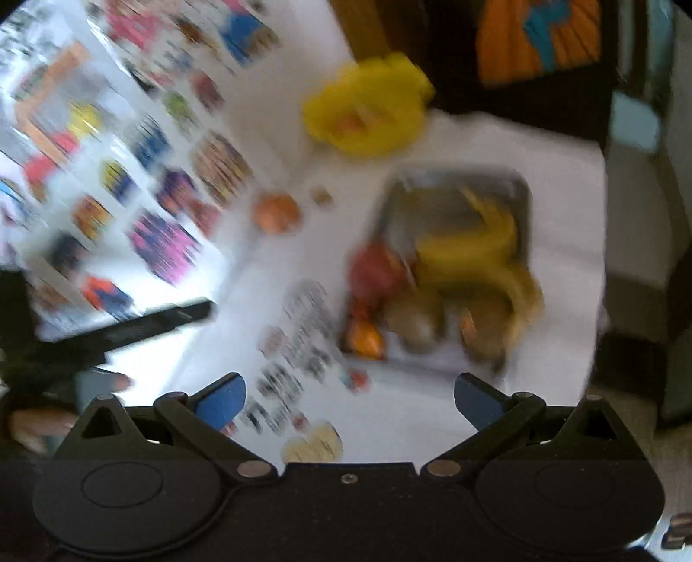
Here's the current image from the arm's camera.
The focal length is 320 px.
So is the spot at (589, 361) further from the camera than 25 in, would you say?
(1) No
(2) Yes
(1) No
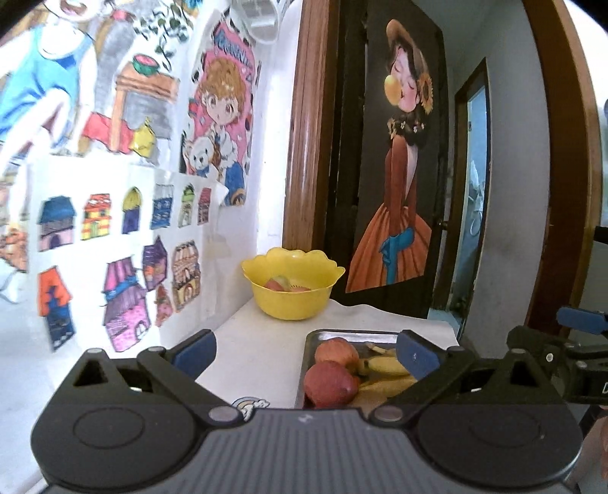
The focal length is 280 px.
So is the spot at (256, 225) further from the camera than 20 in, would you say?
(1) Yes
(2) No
(1) Yes
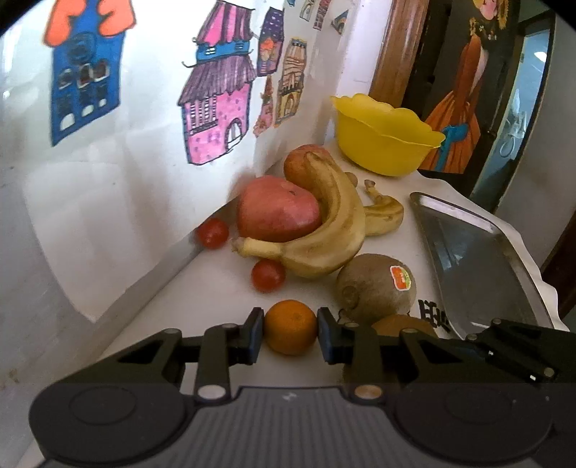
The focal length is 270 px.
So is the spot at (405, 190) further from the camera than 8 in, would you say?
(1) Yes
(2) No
(1) Yes
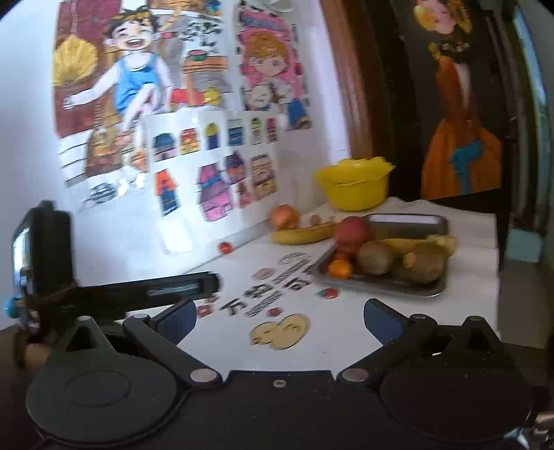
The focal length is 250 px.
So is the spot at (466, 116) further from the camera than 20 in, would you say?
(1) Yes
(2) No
(1) Yes
